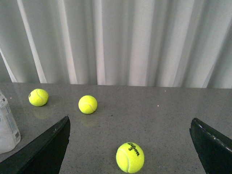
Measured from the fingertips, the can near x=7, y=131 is 0.405 m away.
